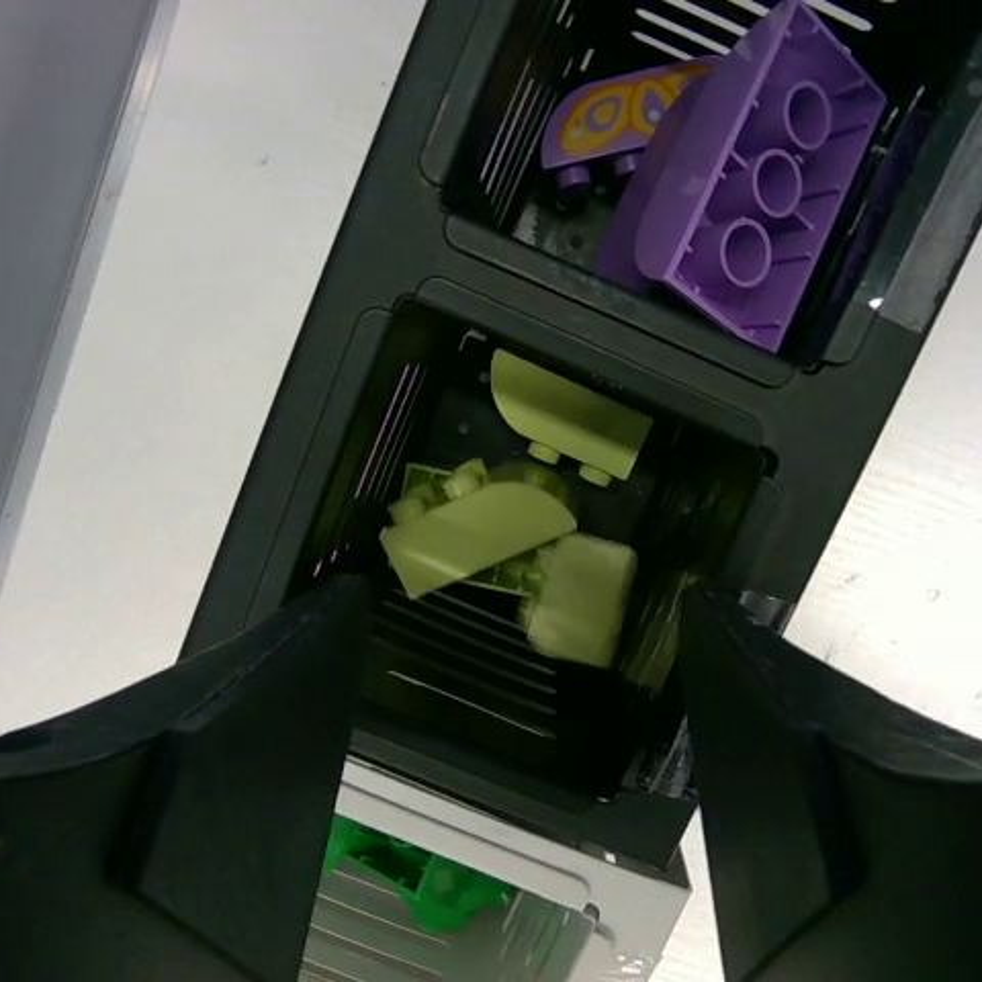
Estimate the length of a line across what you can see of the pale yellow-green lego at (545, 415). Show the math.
Physical span ≈ 4.4 cm
Edge pixels: (491, 391), (638, 457)
Span in the image = sqrt((638 - 491)^2 + (457 - 391)^2) = 161 px
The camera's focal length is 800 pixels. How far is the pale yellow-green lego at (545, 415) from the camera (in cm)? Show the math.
Distance from the camera = focal length * physical span / span in the image = 800 * 4.4 / 161 = 21.9 cm
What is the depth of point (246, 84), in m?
0.264
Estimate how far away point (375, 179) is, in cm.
14.2
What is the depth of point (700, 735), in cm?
12.8
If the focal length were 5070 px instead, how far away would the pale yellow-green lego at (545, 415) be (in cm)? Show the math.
Distance from the camera = focal length * physical span / span in the image = 5070 * 4.4 / 161 = 138.6 cm
